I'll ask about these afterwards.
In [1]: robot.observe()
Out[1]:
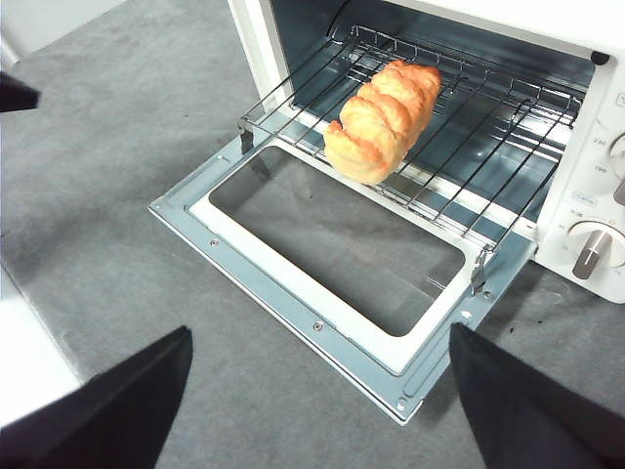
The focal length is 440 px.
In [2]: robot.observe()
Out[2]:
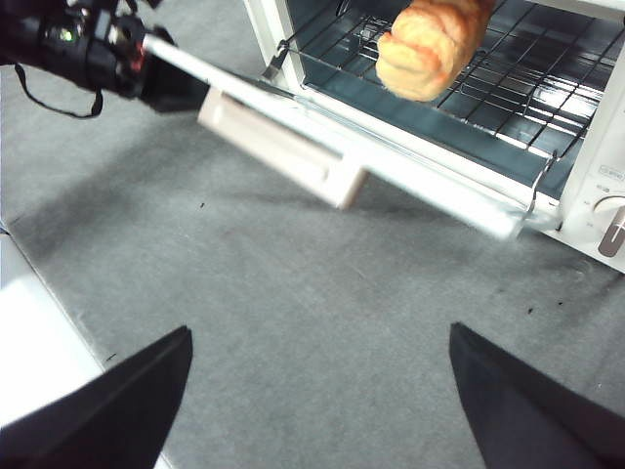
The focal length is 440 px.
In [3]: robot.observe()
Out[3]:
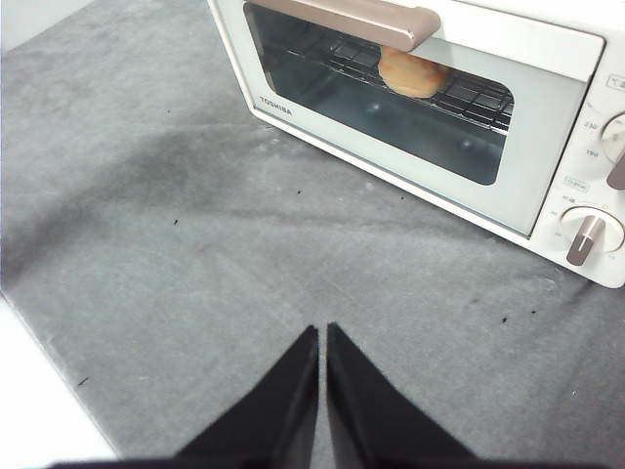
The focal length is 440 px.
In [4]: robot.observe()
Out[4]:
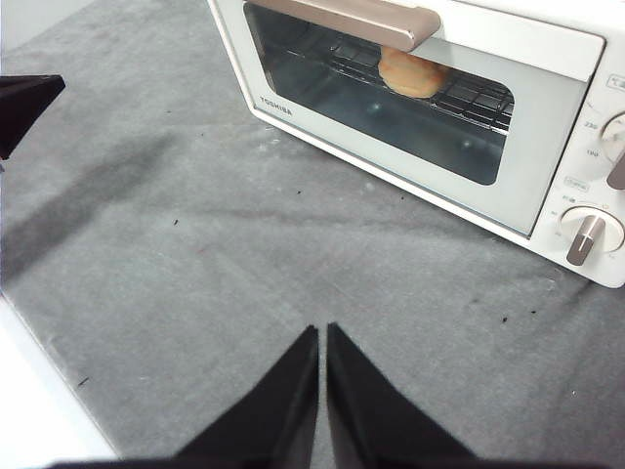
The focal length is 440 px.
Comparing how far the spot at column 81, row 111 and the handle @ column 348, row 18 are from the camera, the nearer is the handle @ column 348, row 18.
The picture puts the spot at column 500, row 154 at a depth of 290 mm.
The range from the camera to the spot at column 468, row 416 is 298 mm.
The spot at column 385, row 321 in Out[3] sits 345 mm from the camera.
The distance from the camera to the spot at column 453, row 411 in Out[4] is 301 mm.
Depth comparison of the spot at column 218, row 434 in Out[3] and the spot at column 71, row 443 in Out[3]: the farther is the spot at column 71, row 443 in Out[3].
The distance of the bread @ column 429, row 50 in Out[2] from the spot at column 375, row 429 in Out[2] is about 266 mm.
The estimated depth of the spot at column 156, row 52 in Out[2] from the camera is 342 mm.
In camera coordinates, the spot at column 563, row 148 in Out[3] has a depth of 246 mm.
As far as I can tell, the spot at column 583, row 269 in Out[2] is 335 mm from the camera.
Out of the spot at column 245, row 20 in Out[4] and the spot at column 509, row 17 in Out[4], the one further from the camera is the spot at column 245, row 20 in Out[4].
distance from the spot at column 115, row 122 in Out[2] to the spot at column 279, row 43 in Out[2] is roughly 257 mm
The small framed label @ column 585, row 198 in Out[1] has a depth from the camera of 260 mm.
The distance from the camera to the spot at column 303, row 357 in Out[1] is 350 mm.
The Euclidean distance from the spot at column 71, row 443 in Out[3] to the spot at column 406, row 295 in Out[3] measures 278 mm.
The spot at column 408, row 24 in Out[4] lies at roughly 225 mm from the camera.
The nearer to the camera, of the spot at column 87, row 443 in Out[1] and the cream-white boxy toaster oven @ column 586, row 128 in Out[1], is the spot at column 87, row 443 in Out[1].
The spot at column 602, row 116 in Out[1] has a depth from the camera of 218 mm.
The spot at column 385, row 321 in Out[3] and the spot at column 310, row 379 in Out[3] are 256 mm apart.
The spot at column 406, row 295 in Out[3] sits 354 mm from the camera.
